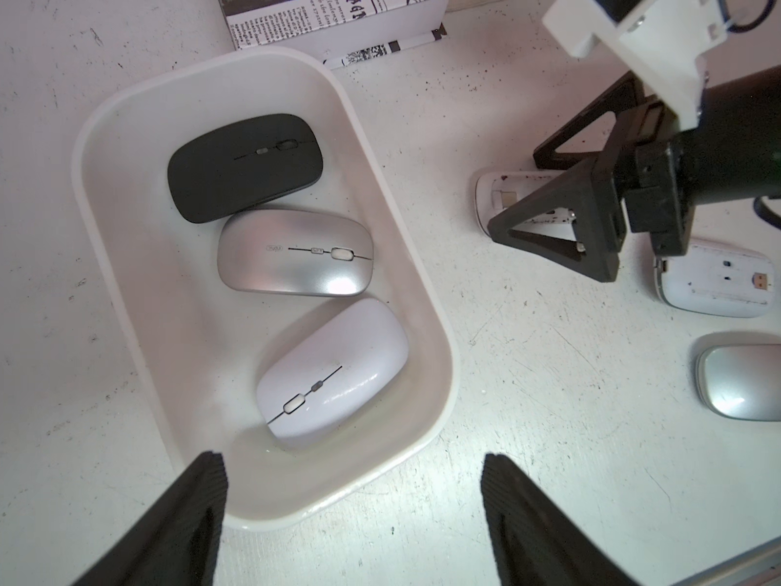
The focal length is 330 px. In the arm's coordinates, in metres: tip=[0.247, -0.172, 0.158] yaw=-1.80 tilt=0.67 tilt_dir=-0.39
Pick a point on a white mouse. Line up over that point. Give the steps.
White mouse: pixel (332, 373)
Where the gripper would land: (341, 407)
Gap right in the image ~ -0.007 m
Gap up in the image ~ 0.020 m
Image right, in the arm's axes = (cos(yaw), sin(yaw)) = (cos(-1.80), sin(-1.80)) = (-0.227, -0.974)
Image up, in the arm's axes = (-sin(yaw), cos(yaw)) = (0.974, -0.227)
Move = gap right * image right + gap up * image up = -0.007 * (-0.227, -0.974) + 0.020 * (0.974, -0.227) = (0.021, 0.002) m
Target = tip + move = (0.247, -0.172) + (0.021, 0.002) = (0.268, -0.170) m
Length of the move = sqrt(0.021**2 + 0.002**2) = 0.021 m
Already lined up (within 0.02 m)? 0.021 >= 0.02, so no
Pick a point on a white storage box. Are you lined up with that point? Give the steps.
White storage box: pixel (208, 334)
Where the gripper would land: (341, 407)
Gap right in the image ~ -0.095 m
Gap up in the image ~ 0.046 m
Image right, in the arm's axes = (cos(yaw), sin(yaw)) = (cos(-1.80), sin(-1.80)) = (-0.227, -0.974)
Image up, in the arm's axes = (-sin(yaw), cos(yaw)) = (0.974, -0.227)
Move = gap right * image right + gap up * image up = -0.095 * (-0.227, -0.974) + 0.046 * (0.974, -0.227) = (0.066, 0.082) m
Target = tip + move = (0.247, -0.172) + (0.066, 0.082) = (0.313, -0.090) m
Length of the move = sqrt(0.066**2 + 0.082**2) = 0.105 m
Lined up (within 0.02 m)? 0.105 >= 0.02, so no
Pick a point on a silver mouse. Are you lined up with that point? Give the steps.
Silver mouse: pixel (286, 251)
Where the gripper would land: (341, 407)
Gap right in the image ~ -0.039 m
Gap up in the image ~ 0.098 m
Image right, in the arm's axes = (cos(yaw), sin(yaw)) = (cos(-1.80), sin(-1.80)) = (-0.227, -0.974)
Image up, in the arm's axes = (-sin(yaw), cos(yaw)) = (0.974, -0.227)
Move = gap right * image right + gap up * image up = -0.039 * (-0.227, -0.974) + 0.098 * (0.974, -0.227) = (0.104, 0.016) m
Target = tip + move = (0.247, -0.172) + (0.104, 0.016) = (0.351, -0.156) m
Length of the move = sqrt(0.104**2 + 0.016**2) = 0.105 m
Lined up (within 0.02 m)? 0.105 >= 0.02, so no
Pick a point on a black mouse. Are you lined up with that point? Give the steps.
Black mouse: pixel (257, 159)
Where the gripper would land: (341, 407)
Gap right in the image ~ -0.062 m
Gap up in the image ~ 0.162 m
Image right, in the arm's axes = (cos(yaw), sin(yaw)) = (cos(-1.80), sin(-1.80)) = (-0.227, -0.974)
Image up, in the arm's axes = (-sin(yaw), cos(yaw)) = (0.974, -0.227)
Move = gap right * image right + gap up * image up = -0.062 * (-0.227, -0.974) + 0.162 * (0.974, -0.227) = (0.172, 0.024) m
Target = tip + move = (0.247, -0.172) + (0.172, 0.024) = (0.419, -0.148) m
Length of the move = sqrt(0.172**2 + 0.024**2) = 0.174 m
Lined up (within 0.02 m)? 0.174 >= 0.02, so no
